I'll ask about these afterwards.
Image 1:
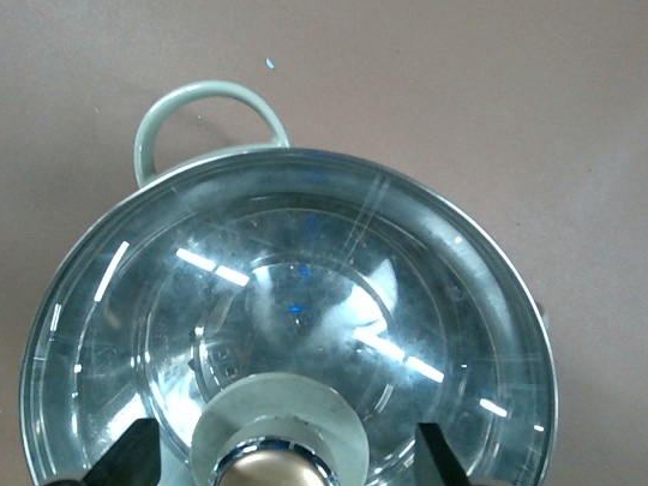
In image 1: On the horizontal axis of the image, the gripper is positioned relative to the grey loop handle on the right.
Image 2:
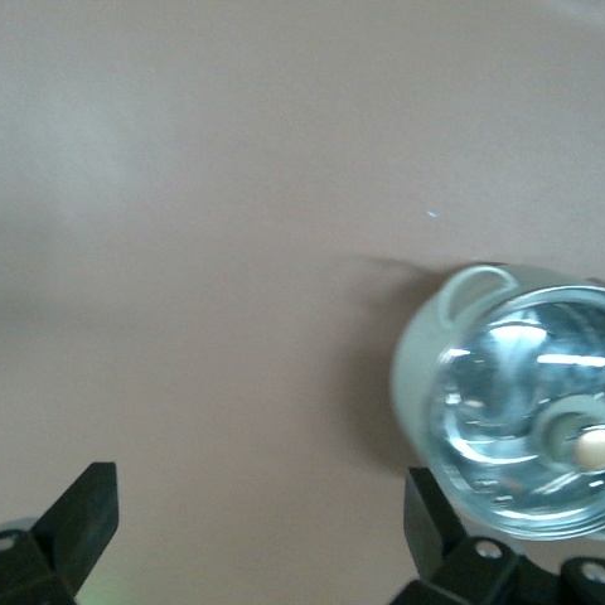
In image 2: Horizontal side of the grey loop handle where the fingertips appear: left
